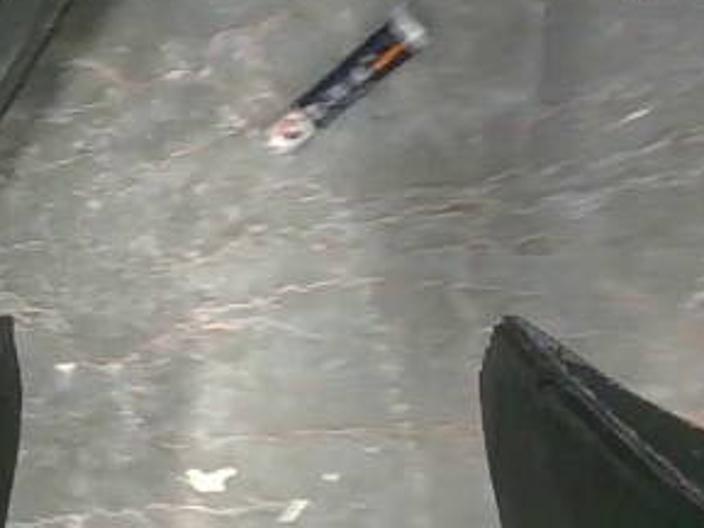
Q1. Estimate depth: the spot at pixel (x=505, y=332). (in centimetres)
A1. 14 cm

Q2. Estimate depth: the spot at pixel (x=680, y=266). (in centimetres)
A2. 24 cm

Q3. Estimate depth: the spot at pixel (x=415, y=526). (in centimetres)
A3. 26 cm

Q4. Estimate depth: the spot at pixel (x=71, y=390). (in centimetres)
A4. 27 cm

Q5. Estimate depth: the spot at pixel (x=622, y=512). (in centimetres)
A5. 9 cm

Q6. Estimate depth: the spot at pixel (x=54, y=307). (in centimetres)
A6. 26 cm

